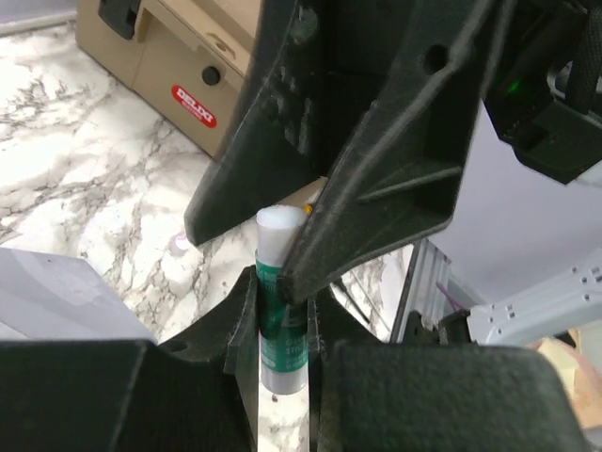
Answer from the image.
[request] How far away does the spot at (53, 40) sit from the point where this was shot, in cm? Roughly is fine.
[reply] 53 centimetres
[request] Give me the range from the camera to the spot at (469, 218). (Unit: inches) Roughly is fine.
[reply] 30 inches
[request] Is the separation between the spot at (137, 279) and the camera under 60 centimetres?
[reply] yes
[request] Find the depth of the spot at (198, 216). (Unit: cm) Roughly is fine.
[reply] 13 centimetres
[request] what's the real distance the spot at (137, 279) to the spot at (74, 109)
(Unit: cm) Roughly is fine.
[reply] 26 centimetres
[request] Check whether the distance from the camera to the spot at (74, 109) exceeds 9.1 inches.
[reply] yes
